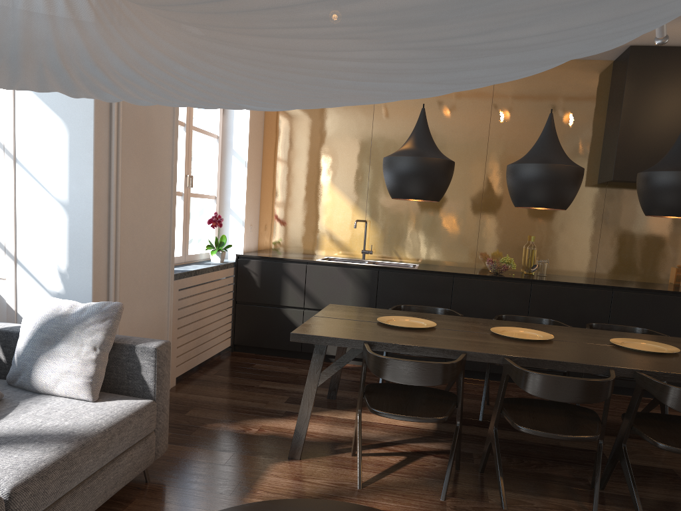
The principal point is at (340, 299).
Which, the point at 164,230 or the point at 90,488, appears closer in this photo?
the point at 90,488

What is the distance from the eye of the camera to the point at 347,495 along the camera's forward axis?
109 inches

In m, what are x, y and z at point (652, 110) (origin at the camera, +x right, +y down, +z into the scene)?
(2.49, -1.51, 4.69)

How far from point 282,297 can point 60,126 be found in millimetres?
2492

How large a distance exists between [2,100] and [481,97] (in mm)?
3885

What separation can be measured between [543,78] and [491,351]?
133 inches

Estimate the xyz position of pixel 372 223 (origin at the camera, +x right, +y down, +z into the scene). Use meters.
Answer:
(0.30, -0.73, 5.66)

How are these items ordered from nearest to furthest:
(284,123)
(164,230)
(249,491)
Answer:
(249,491) < (164,230) < (284,123)

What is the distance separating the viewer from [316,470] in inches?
119

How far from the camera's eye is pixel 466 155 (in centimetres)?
543

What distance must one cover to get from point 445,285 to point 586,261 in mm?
1462

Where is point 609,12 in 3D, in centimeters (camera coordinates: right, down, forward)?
(22, -24, 48)

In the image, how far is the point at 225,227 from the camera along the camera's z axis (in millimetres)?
5417

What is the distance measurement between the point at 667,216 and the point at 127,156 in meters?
3.07

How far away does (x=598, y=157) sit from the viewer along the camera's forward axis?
5239 millimetres

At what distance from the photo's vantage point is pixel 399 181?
10.7ft

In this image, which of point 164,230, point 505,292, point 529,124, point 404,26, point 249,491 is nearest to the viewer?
point 404,26

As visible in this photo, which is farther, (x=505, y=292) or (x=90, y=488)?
(x=505, y=292)

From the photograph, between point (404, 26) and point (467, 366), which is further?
point (467, 366)

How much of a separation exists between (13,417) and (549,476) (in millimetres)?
2573

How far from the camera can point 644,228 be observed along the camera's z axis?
5252 millimetres

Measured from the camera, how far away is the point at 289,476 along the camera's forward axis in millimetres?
2914

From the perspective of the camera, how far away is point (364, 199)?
5.64 m
